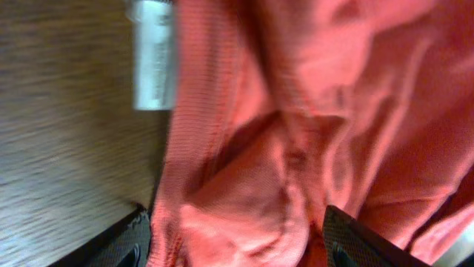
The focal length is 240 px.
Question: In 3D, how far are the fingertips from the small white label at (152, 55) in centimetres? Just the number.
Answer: 6.6

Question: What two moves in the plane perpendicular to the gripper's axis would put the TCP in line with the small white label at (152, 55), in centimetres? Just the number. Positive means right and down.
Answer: -2.5, -6.1

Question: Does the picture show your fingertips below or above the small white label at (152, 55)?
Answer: below

